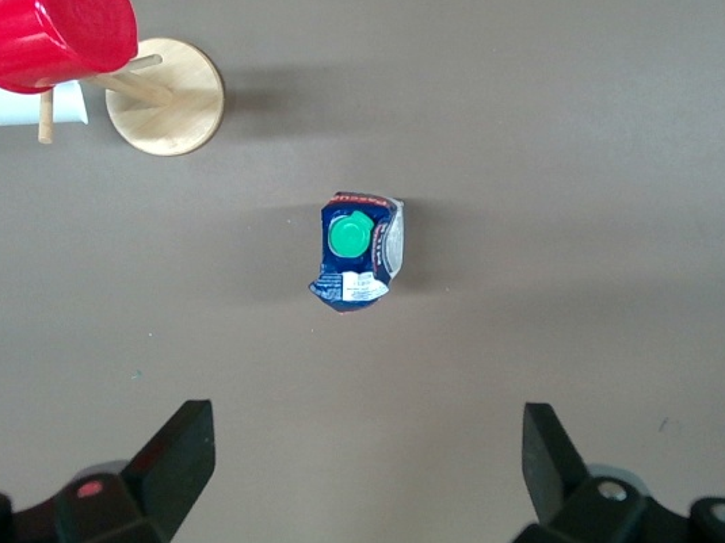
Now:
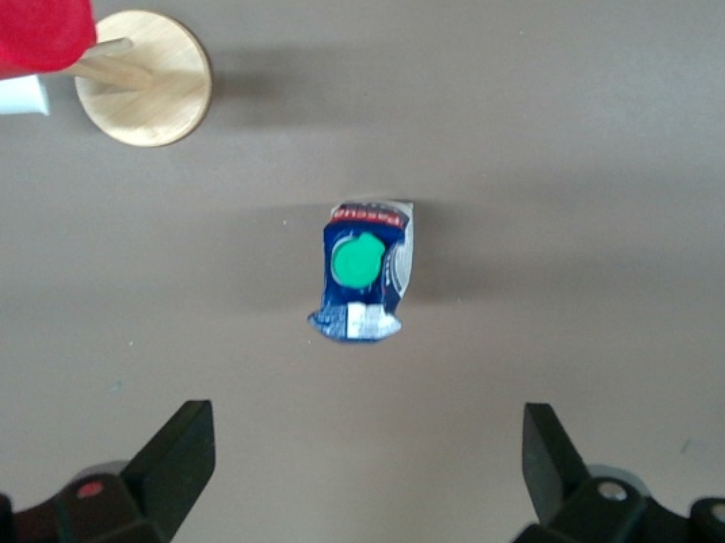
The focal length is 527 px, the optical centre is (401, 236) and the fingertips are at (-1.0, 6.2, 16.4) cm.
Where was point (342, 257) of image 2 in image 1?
[337, 232]
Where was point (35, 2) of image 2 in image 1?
[97, 19]
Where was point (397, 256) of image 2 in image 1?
[388, 242]
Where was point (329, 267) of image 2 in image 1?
[326, 240]
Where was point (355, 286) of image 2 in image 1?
[348, 256]
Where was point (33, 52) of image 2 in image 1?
[94, 56]
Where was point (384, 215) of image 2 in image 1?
[373, 199]
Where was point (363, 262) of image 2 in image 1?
[355, 235]
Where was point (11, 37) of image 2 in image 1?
[79, 45]
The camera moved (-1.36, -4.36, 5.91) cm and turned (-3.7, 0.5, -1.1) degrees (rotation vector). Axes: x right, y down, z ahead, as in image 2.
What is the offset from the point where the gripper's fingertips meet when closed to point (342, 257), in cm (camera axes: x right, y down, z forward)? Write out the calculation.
Match in image 1: (337, 232)
Lens distortion: small
With the camera's turn undone = (337, 232) rotated by (3.7, -0.5, 1.1) degrees = (333, 197)
Shift in y = 197 - 257 = -60 px
Pixels from centre = 197 - 236 = -39 px
Depth = (focal length · move down - pixels from centre · move ahead) / shift = (527 · (-4.36) - (-39) · 5.91) / (-60) = (-2297.72 - (-230.49)) / (-60) = -2067.23 / (-60) = 34.5 cm
Right of the camera = (x - centre x) · depth / focal length = (342 - 401) · 34.5 / 527 = -3.9 cm
Down from the camera = (y - centre y) · depth / focal length = (257 - 236) · 34.5 / 527 = 1.4 cm
Offset = (right, down, depth) - fingertips = (-3.9, 1.4, 34.5) - (-1.0, 6.2, 16.4) = (-2.9, -4.8, 18.1) cm
Between the fingers? no
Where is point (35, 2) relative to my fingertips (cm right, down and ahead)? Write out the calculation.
Match in image 1: (97, 19)
Lens distortion: small
With the camera's turn undone = (97, 19) rotated by (3.7, -0.5, 1.1) degrees = (86, -29)
Shift in x = 86 - 35 = 51 px
Pixels from centre = 86 - 401 = -315 px
Depth = (focal length · move right - pixels from centre · move ahead) / shift = (527 · (-1.36) - (-315) · 5.91) / 51 = (-716.72 - (-1861.65)) / 51 = 1144.93 / 51 = 22.4 cm
Right of the camera ≈ -15.7 cm
Down from the camera ≈ -10.1 cm
Offset = (right, down, depth) - fingertips = (-15.7, -10.1, 22.4) - (-1.0, 6.2, 16.4) = (-14.7, -16.3, 6.0) cm
Between the fingers? no
